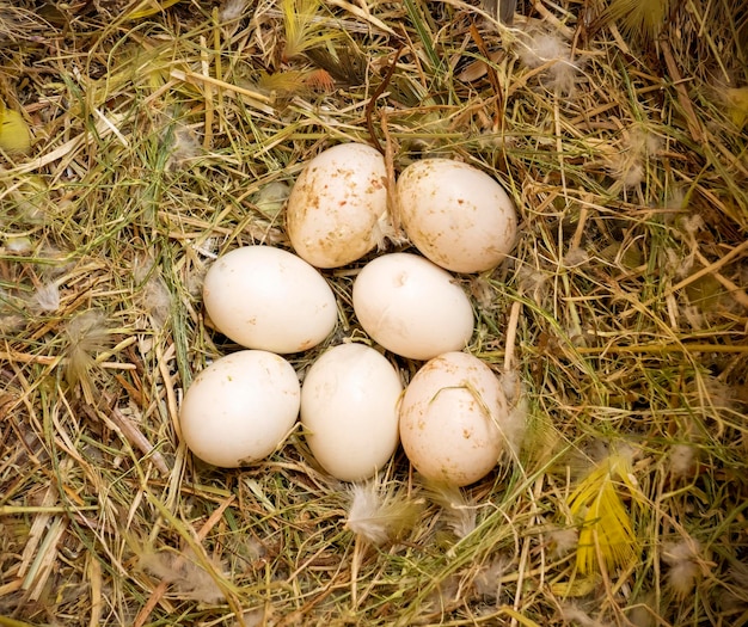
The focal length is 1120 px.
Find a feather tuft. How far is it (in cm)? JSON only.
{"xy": [183, 575], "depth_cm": 45.9}
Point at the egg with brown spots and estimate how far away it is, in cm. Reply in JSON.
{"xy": [454, 419], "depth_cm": 45.4}
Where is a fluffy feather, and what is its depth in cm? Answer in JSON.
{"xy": [379, 512], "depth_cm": 45.9}
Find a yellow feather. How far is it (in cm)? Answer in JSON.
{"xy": [605, 516], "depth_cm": 43.9}
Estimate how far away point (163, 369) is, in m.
0.490
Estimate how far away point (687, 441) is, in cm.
44.1
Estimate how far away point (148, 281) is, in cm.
49.6
